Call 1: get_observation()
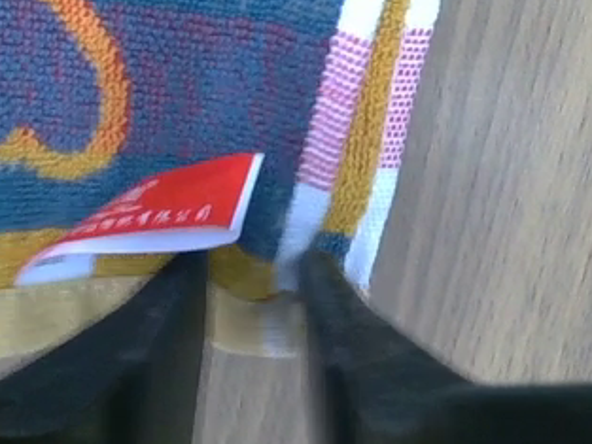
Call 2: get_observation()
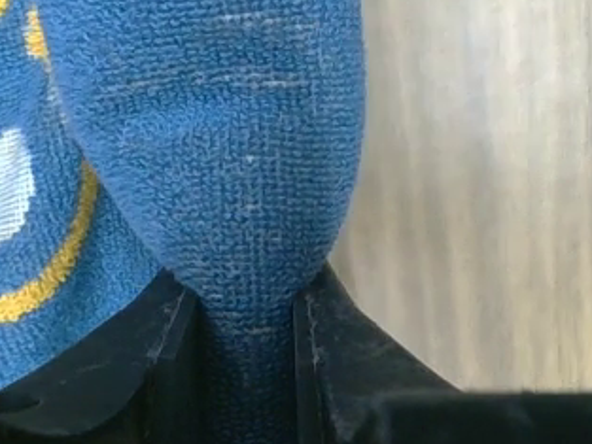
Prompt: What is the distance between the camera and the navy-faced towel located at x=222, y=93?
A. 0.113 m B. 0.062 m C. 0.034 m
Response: A

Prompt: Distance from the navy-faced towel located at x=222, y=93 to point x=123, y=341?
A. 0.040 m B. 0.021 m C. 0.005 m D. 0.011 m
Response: A

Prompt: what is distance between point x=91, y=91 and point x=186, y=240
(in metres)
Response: 0.029 m

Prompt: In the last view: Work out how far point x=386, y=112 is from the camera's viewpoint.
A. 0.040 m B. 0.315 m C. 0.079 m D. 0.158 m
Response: D

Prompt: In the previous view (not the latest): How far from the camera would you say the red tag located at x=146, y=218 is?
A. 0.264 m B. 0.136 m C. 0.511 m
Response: B

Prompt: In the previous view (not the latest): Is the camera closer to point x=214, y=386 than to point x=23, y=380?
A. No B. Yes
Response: A

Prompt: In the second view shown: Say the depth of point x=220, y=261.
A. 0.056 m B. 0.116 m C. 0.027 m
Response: B

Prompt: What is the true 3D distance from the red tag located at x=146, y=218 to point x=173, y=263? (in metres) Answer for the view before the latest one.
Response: 0.011 m

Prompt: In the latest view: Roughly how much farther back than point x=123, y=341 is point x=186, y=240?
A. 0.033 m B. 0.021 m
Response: B

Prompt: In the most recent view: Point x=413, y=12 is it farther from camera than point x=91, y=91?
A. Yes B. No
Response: A

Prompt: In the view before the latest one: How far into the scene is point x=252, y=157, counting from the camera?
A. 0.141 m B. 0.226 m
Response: A

